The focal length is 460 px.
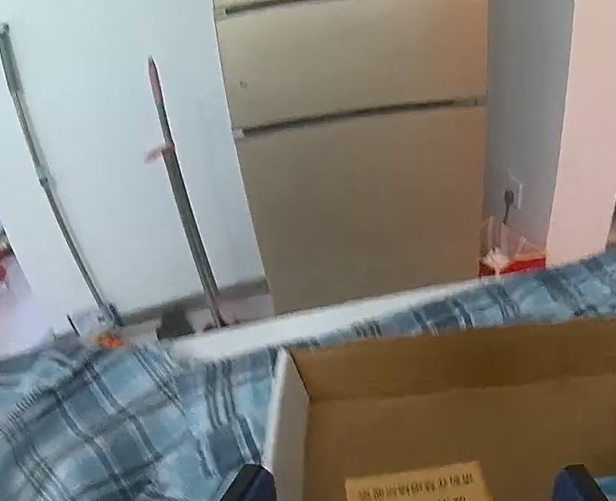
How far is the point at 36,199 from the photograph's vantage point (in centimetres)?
134.7

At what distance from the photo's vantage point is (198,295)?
64.52 inches

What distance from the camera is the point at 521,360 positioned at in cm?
21.5

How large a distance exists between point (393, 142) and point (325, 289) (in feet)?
1.24

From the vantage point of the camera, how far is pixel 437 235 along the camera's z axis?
1.03 metres

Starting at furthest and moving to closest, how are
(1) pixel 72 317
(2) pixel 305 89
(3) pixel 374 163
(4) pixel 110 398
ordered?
(1) pixel 72 317, (3) pixel 374 163, (2) pixel 305 89, (4) pixel 110 398

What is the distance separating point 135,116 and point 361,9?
2.645 ft

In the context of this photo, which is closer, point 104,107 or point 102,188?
point 104,107

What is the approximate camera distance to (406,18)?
781 mm

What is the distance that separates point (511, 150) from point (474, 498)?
1332 millimetres

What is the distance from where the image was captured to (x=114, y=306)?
1608 mm

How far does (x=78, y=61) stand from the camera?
1175 millimetres

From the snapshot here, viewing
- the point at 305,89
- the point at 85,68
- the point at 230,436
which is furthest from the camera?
the point at 85,68

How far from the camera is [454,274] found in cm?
109.2

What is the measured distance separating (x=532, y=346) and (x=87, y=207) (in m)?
1.49

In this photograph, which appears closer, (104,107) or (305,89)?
(305,89)

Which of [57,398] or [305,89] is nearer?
[57,398]

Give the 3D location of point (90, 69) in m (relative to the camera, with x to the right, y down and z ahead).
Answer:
(-0.679, -0.569, 1.196)

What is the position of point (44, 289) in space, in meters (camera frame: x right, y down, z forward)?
(-1.001, 0.083, 1.511)

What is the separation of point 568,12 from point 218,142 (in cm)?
103.0

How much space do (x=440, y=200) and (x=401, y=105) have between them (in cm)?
23.9

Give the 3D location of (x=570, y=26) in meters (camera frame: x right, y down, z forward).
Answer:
(0.571, -0.579, 0.871)

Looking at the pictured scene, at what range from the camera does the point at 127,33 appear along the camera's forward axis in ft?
3.82
